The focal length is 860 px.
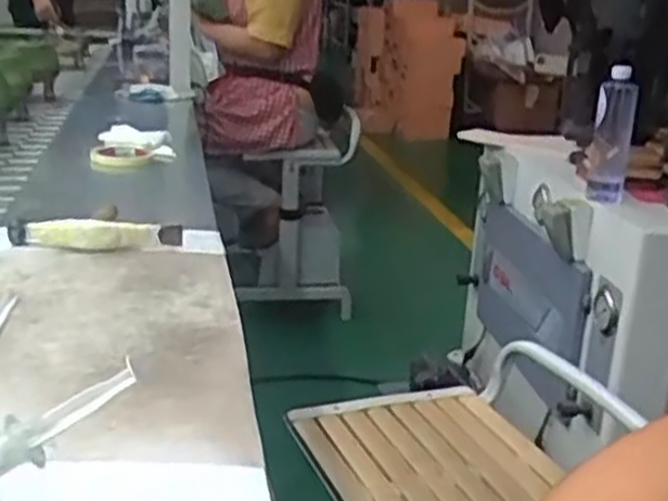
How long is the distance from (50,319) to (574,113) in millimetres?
1465

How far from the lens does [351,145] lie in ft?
9.08

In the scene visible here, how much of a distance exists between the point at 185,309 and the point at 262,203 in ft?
5.85

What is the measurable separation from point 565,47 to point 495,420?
99.6cm

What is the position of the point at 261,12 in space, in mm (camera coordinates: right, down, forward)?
(-191, -630, 2281)

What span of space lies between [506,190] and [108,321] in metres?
1.34

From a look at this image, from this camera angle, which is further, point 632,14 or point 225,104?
point 225,104

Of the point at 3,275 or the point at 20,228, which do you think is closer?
the point at 3,275

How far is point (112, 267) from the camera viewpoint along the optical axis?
2.723 feet

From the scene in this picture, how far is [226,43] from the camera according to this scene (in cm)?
233.8

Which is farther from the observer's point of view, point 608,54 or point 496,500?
point 608,54

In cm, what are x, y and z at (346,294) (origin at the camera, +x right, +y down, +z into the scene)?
(3.8, 13.6, 267.1)

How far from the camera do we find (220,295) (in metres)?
0.77

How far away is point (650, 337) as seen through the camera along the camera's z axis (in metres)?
1.40

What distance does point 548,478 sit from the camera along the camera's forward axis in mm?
1070

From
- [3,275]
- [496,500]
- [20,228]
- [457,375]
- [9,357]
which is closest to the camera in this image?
[9,357]

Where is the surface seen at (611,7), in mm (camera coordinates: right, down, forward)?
(524, -461, 1637)

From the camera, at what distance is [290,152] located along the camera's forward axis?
244.5cm

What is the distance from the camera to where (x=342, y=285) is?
2712 mm

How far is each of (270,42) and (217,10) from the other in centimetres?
21.9

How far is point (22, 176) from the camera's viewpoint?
1.46 m

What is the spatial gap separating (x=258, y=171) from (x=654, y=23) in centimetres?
120.3

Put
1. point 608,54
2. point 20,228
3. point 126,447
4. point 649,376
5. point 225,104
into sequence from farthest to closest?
1. point 225,104
2. point 608,54
3. point 649,376
4. point 20,228
5. point 126,447
